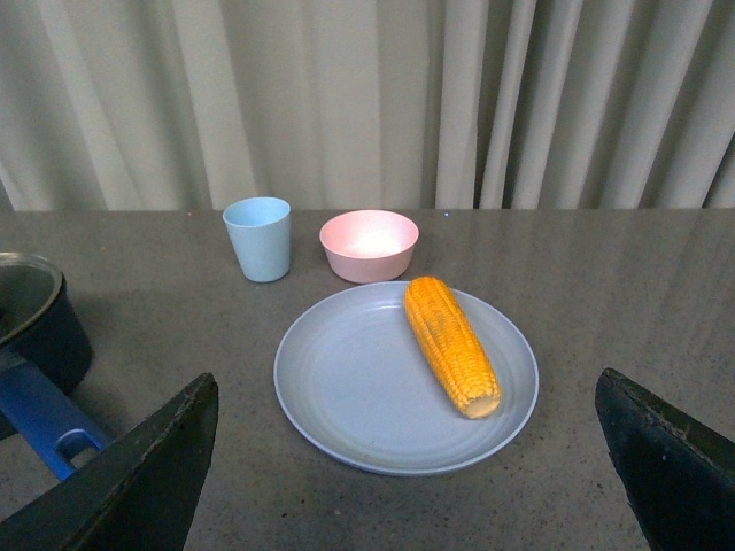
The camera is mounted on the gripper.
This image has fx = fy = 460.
**Measured only along the gripper's pointing direction, how far away from the fingertips is the corn?
(a) 121 millimetres (b) 226 millimetres (c) 421 millimetres**
b

**From the wrist camera, does the corn show up left or right of the gripper?
(a) right (b) left**
a

